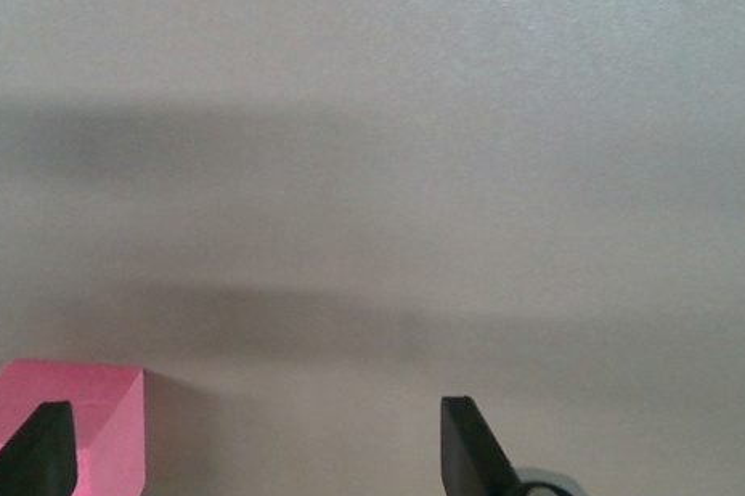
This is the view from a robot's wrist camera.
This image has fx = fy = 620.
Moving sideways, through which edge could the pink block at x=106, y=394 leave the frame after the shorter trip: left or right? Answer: left
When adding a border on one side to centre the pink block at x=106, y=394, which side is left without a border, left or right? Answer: right
